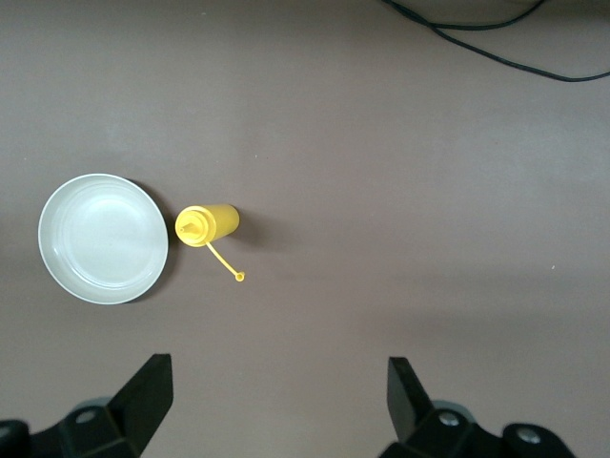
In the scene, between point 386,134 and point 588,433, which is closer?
point 386,134

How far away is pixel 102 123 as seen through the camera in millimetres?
554

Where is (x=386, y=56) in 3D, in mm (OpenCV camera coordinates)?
(114, -250, 528)

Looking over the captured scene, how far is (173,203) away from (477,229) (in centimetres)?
46.2

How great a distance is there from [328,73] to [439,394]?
52.3cm

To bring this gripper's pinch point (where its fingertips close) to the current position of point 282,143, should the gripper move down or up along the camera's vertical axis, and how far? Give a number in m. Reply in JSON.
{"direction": "up", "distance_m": 0.188}

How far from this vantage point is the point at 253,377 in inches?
23.29

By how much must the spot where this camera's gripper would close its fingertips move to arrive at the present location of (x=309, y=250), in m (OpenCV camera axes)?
(0.014, -0.029, 0.400)

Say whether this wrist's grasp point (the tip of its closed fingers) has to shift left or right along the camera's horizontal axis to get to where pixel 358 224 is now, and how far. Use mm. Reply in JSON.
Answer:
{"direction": "right", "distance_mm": 88}

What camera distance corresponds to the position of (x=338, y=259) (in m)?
0.564

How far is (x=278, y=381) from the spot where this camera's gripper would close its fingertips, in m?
0.465

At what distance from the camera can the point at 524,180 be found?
1.777 feet

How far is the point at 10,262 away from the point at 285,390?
485mm

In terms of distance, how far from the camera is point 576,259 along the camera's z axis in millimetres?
552

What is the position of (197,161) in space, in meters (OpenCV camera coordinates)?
(-0.165, -0.104, 0.555)

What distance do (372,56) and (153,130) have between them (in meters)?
0.340

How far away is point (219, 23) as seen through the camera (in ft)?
1.743

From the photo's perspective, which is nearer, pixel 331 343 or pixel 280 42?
pixel 280 42

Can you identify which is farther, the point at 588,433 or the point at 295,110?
the point at 588,433

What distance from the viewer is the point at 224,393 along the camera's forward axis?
597 millimetres

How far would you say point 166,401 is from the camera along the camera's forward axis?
145mm

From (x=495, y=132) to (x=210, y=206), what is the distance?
1.374 feet

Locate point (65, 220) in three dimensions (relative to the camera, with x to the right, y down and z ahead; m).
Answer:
(-0.371, -0.015, 0.560)

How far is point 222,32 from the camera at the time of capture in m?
0.533

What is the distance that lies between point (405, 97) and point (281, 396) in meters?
0.500
